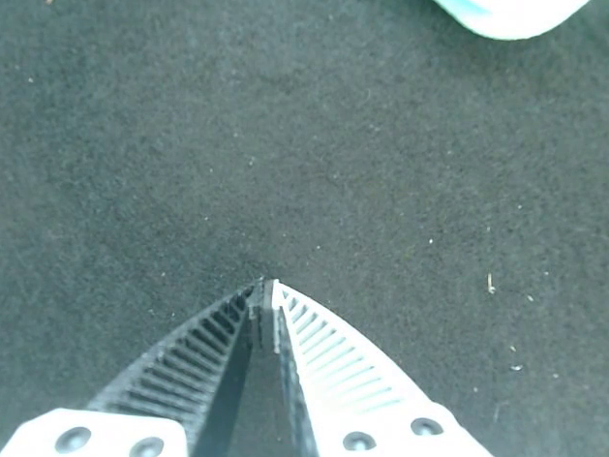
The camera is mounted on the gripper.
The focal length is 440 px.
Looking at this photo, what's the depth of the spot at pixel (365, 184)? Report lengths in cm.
15.2 cm

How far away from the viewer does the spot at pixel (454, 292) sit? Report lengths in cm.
14.3 cm

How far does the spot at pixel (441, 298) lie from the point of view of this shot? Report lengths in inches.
5.6 in

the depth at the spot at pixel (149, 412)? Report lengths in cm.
8.4 cm

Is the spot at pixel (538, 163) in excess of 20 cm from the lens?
No

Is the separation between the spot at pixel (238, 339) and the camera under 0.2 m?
Yes

